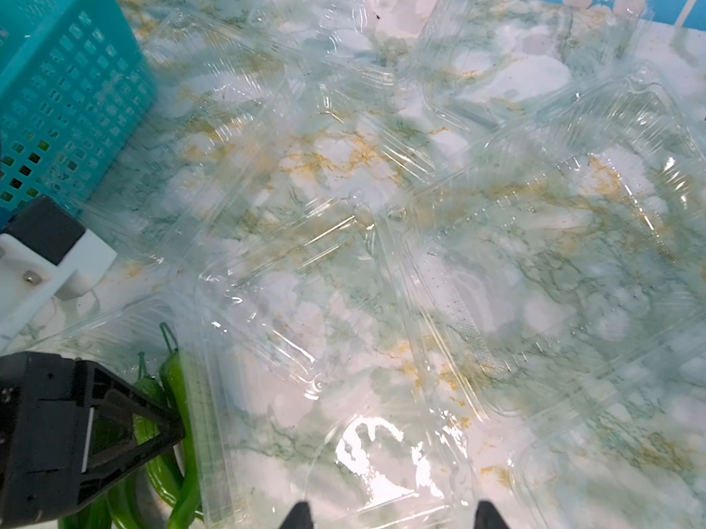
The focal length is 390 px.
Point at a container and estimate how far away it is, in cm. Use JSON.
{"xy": [534, 22], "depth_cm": 32.7}
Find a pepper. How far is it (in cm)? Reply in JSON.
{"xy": [119, 516], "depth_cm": 24.7}
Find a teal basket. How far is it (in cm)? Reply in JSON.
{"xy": [25, 15], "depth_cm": 40.8}
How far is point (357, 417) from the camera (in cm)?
25.7
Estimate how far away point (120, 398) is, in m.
0.217
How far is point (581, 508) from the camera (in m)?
0.225
